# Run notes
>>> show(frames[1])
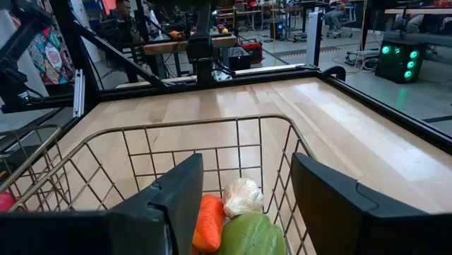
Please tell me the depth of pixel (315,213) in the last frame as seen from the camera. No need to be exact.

approx. 0.08 metres

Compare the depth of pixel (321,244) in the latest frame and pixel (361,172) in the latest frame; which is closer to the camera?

pixel (321,244) in the latest frame

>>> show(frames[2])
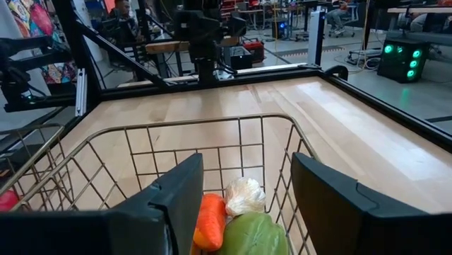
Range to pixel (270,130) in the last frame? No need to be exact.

approx. 0.47 metres

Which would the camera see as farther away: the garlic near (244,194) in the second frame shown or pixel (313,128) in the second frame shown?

pixel (313,128) in the second frame shown

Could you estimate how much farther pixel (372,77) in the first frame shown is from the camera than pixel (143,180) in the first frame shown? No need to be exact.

approx. 3.11 metres

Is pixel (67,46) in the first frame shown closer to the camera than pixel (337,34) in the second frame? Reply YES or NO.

YES

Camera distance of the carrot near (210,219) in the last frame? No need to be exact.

approx. 0.18 metres

